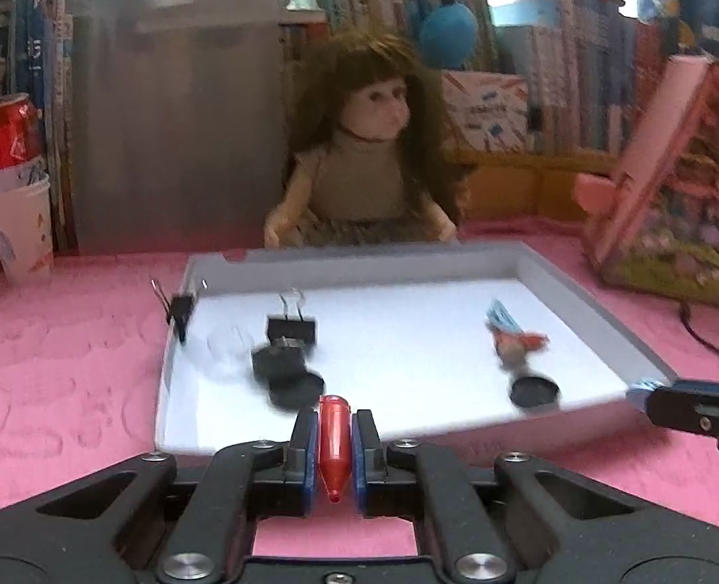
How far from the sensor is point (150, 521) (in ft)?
0.249

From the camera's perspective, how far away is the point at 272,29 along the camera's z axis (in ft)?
1.552

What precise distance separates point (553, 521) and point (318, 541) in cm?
16.0

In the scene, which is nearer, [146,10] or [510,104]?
[146,10]

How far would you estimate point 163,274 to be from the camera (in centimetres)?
44.3

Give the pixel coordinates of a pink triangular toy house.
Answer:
(675, 194)

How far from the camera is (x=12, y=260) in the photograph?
0.401 m

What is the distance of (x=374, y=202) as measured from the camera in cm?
48.0

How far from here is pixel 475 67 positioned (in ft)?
1.907

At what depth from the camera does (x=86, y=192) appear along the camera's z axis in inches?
18.38

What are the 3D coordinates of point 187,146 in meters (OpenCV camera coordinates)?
(-0.180, -0.155, 0.491)

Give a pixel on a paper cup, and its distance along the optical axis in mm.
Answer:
(13,187), 372 mm

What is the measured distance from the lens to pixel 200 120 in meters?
0.487

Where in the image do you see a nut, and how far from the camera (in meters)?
[513,352], 0.332 meters

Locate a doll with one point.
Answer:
[374,160]

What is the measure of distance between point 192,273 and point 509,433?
0.276 metres

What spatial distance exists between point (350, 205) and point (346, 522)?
329mm

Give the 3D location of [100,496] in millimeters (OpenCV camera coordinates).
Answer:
(-48, 38, 78)

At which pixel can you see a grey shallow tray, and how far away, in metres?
(575, 308), 0.380 metres

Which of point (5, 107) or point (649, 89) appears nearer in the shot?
point (5, 107)

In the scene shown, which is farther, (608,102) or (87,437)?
(608,102)

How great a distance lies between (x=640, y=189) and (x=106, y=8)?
576 millimetres
